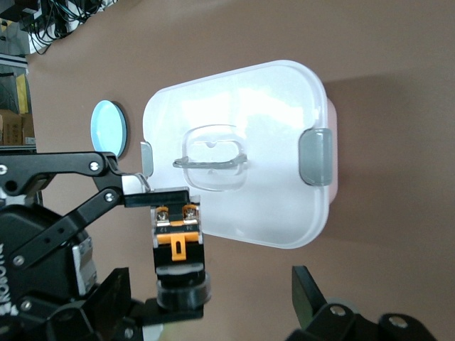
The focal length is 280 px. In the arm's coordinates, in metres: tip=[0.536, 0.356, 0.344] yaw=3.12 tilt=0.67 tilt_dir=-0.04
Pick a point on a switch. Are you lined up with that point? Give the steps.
Switch: pixel (178, 245)
Where the gripper would land if lowered vertically: (326, 207)
Gap right in the picture ≈ -0.039 m
Gap up in the picture ≈ 0.005 m (measured in the arm's xy plane; from this camera angle, the point appears below the landing spot)
Picture right, in the arm's axes = (cos(yaw), sin(yaw)) = (cos(3.12), sin(3.12)) = (-1.000, 0.022)
Picture up, in the arm's axes = (-sin(yaw), cos(yaw)) = (-0.022, -1.000)
Move = gap right × picture right + gap up × picture up = -0.039 × (-1.000, 0.022) + 0.005 × (-0.022, -1.000) = (0.039, -0.006) m
Target = tip + move = (0.536, 0.356) + (0.039, -0.006) = (0.575, 0.350) m
Distance to move = √(0.039² + (-0.006)²) = 0.039 m
Lined up (within 0.02 m)? 0.039 ≥ 0.02, so no
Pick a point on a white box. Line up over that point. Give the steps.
White box: pixel (242, 99)
Where the gripper would land if lowered vertically: (326, 207)
Gap right in the picture ≈ -0.111 m
Gap up in the picture ≈ 0.133 m
Picture right, in the arm's axes = (cos(yaw), sin(yaw)) = (cos(3.12), sin(3.12)) = (-1.000, 0.022)
Picture up, in the arm's axes = (-sin(yaw), cos(yaw)) = (-0.022, -1.000)
Move = gap right × picture right + gap up × picture up = -0.111 × (-1.000, 0.022) + 0.133 × (-0.022, -1.000) = (0.108, -0.135) m
Target = tip + move = (0.536, 0.356) + (0.108, -0.135) = (0.644, 0.221) m
Distance to move = √(0.108² + (-0.135)²) = 0.173 m
Lined up to begin with (within 0.02 m)? 0.173 ≥ 0.02, so no
